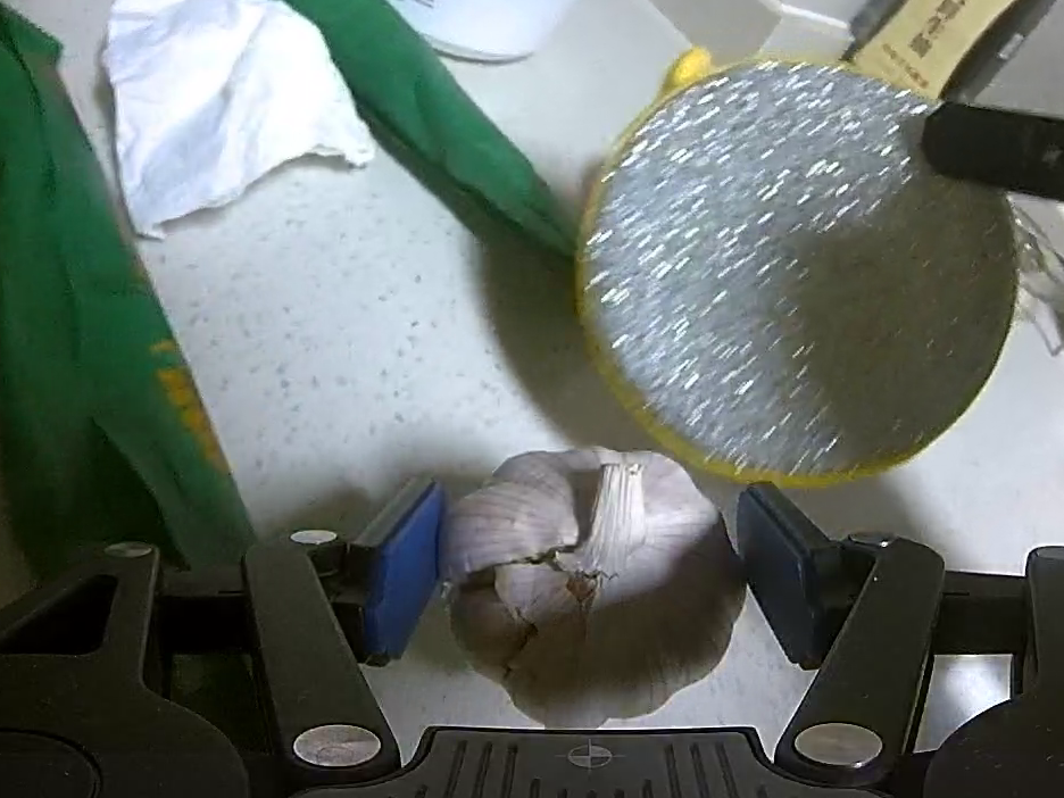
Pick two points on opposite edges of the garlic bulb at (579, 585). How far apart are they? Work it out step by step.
True size ≈ 4.7 cm
Endpoints: (453, 616), (732, 548)
Apparent size = √((732 − 453)² + (616 − 548)²) = 287 px
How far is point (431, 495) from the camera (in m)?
0.132
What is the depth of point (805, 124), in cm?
18.7
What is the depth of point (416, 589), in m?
0.117
